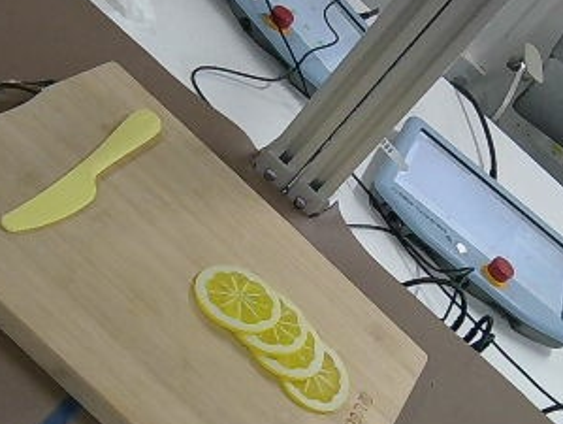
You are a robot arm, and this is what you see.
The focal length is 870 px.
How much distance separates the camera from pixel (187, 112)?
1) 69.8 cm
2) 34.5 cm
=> 1
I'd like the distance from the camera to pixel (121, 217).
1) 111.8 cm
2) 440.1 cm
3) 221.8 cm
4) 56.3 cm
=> 4
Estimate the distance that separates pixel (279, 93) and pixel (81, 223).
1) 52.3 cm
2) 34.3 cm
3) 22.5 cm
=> 1
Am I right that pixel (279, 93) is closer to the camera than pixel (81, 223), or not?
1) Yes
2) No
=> 2
